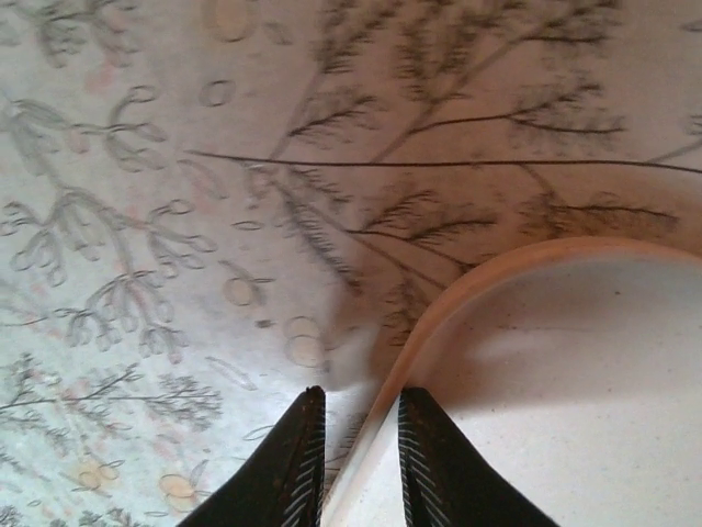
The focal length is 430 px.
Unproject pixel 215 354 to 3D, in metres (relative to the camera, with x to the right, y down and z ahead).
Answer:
(-0.033, 0.021, 0.102)

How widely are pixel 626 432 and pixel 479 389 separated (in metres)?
0.03

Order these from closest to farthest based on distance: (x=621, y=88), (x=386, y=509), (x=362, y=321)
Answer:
(x=621, y=88) < (x=362, y=321) < (x=386, y=509)

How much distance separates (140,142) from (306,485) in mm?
72

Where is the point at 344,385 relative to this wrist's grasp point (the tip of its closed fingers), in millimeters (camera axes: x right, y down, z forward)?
(-4, -5, 2)

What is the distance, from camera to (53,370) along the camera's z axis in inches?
4.49

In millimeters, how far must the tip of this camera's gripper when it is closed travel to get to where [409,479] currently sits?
17

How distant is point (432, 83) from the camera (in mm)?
73

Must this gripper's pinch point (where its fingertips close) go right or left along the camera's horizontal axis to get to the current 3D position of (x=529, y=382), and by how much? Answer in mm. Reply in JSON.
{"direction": "right", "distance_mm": 36}

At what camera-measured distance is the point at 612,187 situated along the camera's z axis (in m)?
0.07

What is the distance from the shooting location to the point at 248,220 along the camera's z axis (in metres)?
0.09

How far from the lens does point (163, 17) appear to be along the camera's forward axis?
7.6cm

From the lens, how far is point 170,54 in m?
0.08

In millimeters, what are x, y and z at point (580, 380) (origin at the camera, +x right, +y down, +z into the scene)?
(48, 24, 89)

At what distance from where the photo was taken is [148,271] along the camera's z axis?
96 mm

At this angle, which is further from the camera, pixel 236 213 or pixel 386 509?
pixel 386 509

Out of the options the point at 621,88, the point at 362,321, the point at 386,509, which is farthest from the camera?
the point at 386,509

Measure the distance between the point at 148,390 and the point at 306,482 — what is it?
0.06 meters

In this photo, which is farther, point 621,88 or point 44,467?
point 44,467

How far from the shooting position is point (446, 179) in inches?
3.10

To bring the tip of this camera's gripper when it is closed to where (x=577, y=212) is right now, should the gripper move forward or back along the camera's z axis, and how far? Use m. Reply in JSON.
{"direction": "back", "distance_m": 0.019}

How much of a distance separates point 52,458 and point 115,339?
0.06 m

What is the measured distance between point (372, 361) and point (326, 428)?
0.02 m

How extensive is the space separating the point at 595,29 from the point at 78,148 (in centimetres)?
9.8

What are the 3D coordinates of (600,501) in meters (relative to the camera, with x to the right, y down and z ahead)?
(0.059, 0.056, 0.101)

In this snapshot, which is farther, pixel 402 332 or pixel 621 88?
pixel 402 332

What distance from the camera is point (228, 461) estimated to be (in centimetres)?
11.5
